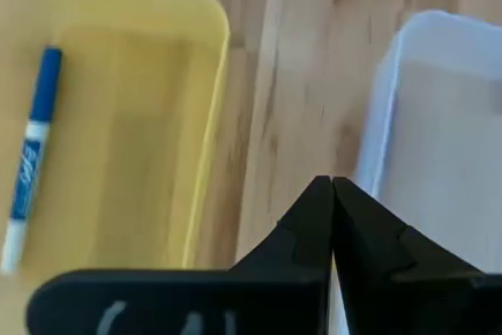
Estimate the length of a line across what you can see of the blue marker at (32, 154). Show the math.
True span ≈ 13.6 cm
Opposite edges: (6, 274), (56, 47)
Span in pixels = sqrt((56 - 6)^2 + (274 - 47)^2) = 232 px
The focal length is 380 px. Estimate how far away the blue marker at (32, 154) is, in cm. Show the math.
Distance from the camera = focal length * true span / span in pixels = 380 * 13.6 / 232 = 22.3 cm
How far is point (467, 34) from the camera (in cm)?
20.3
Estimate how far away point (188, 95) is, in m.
0.24
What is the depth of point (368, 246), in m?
0.07
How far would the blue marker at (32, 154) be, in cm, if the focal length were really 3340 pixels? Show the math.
Distance from the camera = focal length * true span / span in pixels = 3340 * 13.6 / 232 = 195.8 cm
